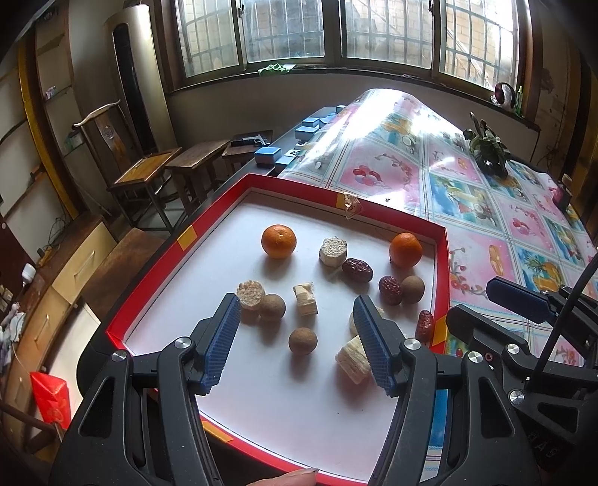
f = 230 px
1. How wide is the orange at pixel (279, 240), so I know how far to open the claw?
0.033 metres
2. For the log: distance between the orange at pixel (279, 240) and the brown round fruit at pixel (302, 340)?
0.094 metres
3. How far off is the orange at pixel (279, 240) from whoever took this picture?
0.212 metres
